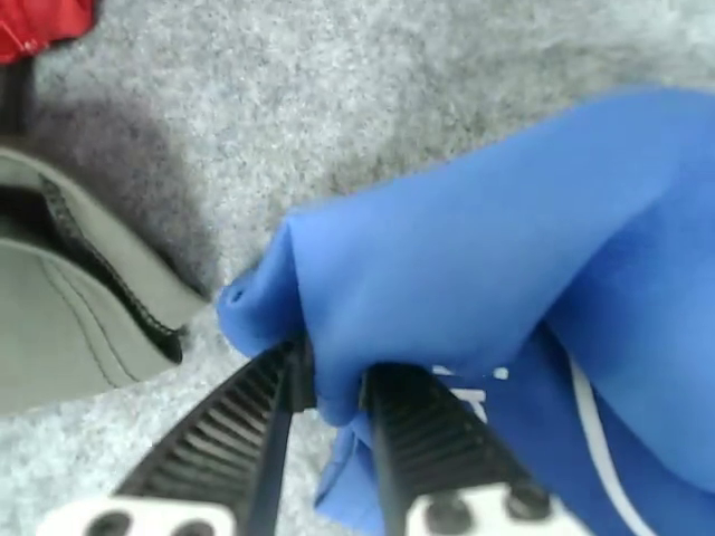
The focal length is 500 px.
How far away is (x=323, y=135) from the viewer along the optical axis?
141 mm

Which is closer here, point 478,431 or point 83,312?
point 478,431

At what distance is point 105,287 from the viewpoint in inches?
4.79

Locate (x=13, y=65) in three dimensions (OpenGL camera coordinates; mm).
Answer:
(-97, 58, -143)

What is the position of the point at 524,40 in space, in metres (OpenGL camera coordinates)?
(0.045, 0.062, -0.136)

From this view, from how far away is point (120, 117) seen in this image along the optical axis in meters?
0.146

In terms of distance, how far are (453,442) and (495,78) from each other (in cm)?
9.7

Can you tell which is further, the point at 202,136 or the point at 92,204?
the point at 202,136

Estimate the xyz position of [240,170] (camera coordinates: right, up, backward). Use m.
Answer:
(-0.032, 0.028, -0.143)

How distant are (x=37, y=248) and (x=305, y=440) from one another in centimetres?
8.2

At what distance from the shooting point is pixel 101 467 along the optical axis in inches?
5.71

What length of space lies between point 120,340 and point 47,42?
0.274 ft

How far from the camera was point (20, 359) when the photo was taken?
13.7cm

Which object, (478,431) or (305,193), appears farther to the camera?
(305,193)

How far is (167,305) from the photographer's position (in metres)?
0.128

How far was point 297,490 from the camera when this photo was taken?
0.139 m

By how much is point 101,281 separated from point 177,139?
0.156ft

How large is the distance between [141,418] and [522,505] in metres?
0.110

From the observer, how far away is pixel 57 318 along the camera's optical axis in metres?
0.132

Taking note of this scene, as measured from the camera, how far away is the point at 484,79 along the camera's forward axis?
13.7cm
